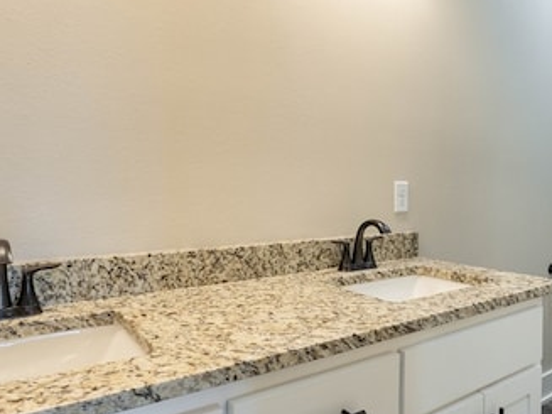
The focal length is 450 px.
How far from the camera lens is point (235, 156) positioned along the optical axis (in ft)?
4.42

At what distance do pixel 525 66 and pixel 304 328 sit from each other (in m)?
1.98

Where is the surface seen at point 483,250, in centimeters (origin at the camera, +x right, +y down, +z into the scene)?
(95, 20, 203)

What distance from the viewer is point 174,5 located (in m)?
1.23

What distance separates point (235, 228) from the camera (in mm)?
1357

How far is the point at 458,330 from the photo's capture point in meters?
1.08

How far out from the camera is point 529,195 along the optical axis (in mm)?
2220

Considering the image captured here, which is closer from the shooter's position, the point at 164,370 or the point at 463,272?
the point at 164,370

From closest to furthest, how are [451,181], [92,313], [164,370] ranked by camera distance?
[164,370], [92,313], [451,181]

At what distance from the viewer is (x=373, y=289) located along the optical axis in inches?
57.1

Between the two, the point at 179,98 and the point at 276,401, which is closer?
the point at 276,401

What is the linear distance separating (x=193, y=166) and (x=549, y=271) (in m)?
2.02

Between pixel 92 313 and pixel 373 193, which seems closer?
pixel 92 313

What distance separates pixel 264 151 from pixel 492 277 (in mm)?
794

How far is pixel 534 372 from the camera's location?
4.22 feet

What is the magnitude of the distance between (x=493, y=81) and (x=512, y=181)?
48cm

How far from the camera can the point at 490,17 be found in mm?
2010

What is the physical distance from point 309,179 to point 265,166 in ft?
0.57

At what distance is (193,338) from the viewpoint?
2.80 feet

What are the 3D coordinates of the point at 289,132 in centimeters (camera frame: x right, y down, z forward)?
(5, -24, 145)

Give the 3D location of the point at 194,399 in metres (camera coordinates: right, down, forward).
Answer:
(-0.12, 0.30, 0.72)

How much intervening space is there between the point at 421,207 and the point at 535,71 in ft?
3.64

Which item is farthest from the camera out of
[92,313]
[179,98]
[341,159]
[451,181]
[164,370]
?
[451,181]
